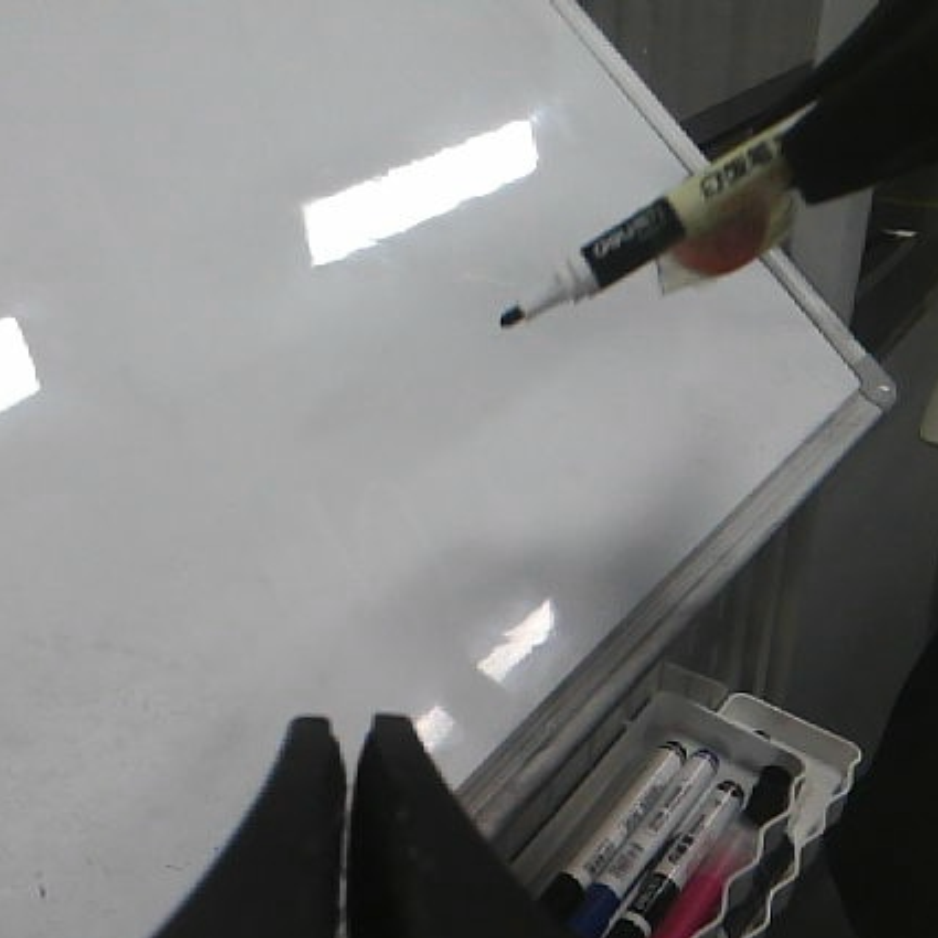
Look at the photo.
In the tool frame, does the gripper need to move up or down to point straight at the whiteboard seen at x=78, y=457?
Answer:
down
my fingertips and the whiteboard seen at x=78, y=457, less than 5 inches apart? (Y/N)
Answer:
N
